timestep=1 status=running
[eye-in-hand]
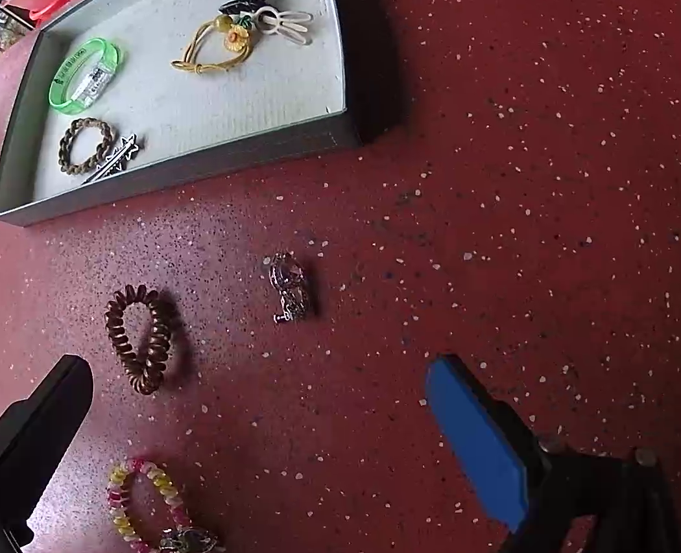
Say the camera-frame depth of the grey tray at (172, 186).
21.9 centimetres
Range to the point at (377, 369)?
18.0 centimetres
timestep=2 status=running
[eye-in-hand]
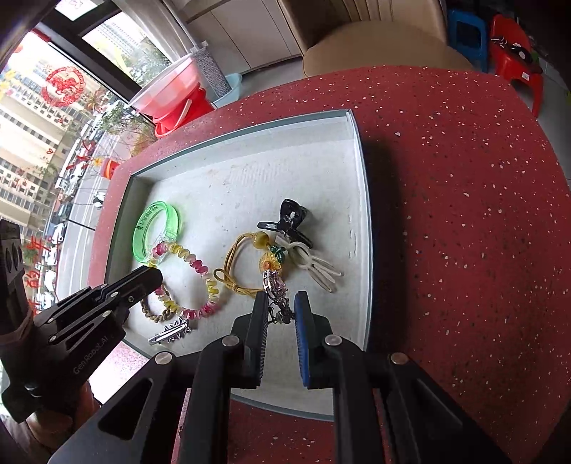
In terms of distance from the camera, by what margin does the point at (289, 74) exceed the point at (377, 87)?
90.0 centimetres
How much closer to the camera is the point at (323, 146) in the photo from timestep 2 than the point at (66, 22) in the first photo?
8.1 centimetres
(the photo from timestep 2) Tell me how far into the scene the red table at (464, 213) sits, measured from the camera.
12.1 centimetres
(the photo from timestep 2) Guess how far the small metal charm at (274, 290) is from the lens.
12.9 centimetres
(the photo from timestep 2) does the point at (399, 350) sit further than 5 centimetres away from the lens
yep
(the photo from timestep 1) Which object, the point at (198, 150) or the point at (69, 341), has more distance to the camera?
the point at (69, 341)
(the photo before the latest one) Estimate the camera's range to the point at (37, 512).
21.3 centimetres
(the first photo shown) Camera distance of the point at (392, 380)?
17.7 centimetres
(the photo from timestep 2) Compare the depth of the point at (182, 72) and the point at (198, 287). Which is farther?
the point at (182, 72)
